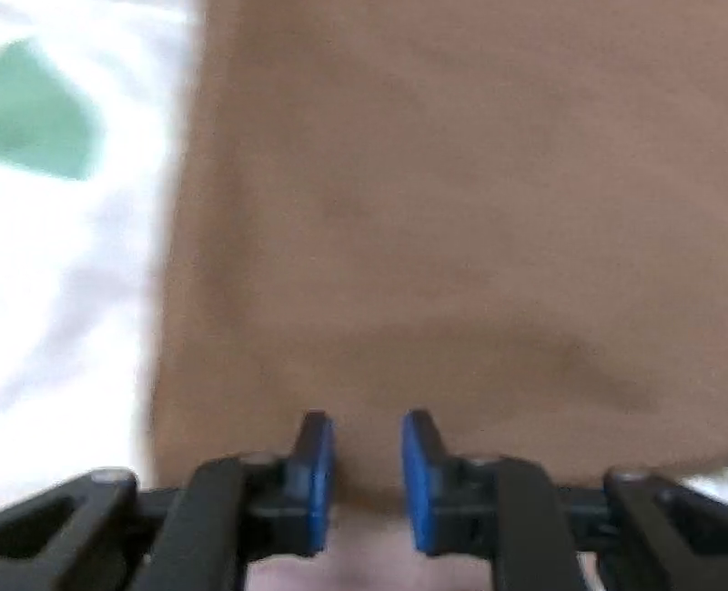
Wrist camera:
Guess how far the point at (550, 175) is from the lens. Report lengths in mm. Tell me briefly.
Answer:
I'd say 208 millimeters.
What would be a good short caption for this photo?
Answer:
Gripper above brown fabric
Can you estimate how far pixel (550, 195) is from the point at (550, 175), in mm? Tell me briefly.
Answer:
It's about 9 millimeters.
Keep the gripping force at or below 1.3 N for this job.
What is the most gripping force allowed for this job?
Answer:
1.3 N
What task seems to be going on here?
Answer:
Handling a piece of fabric
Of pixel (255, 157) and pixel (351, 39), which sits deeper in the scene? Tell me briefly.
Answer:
That's pixel (351, 39).
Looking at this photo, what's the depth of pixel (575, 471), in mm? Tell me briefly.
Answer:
Approximately 165 millimeters.
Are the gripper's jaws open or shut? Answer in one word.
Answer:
Open
